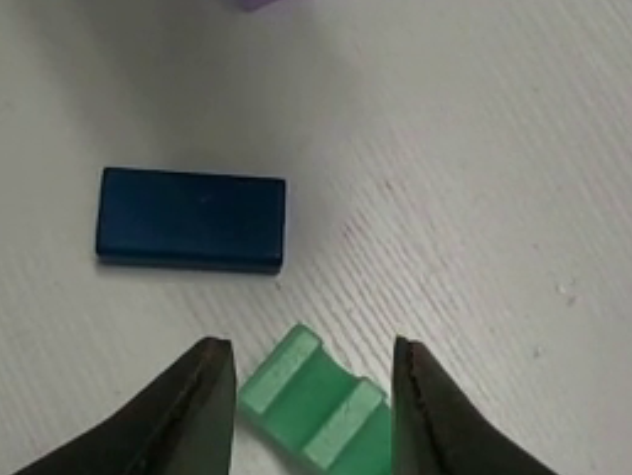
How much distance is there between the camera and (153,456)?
98mm

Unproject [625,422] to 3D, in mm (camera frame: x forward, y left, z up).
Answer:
(321, -105, -63)

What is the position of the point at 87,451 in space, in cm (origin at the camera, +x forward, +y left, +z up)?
(9.9, 2.3, -2.2)

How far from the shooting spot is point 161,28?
345 mm

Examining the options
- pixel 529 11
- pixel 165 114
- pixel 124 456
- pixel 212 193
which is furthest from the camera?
pixel 529 11

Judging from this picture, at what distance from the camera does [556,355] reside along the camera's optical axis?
32.5cm

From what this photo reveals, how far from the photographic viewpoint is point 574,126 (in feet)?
1.148

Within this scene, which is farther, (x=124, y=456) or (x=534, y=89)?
(x=534, y=89)

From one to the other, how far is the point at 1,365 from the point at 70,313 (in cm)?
2.7

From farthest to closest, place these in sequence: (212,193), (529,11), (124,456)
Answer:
1. (529,11)
2. (212,193)
3. (124,456)

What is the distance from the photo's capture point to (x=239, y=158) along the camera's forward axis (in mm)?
334

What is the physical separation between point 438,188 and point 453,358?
0.197 feet

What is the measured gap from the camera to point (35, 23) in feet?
1.119

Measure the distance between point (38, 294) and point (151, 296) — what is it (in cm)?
3.6

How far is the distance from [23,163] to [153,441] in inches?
9.59

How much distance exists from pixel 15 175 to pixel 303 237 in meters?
0.098

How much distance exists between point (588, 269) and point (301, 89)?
0.393 feet

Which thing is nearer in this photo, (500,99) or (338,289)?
(338,289)

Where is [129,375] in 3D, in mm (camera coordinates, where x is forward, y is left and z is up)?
(310, 60, -44)

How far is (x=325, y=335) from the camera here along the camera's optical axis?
320 mm

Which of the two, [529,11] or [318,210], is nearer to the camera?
[318,210]

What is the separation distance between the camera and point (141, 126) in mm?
334

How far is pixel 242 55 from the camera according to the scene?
345mm
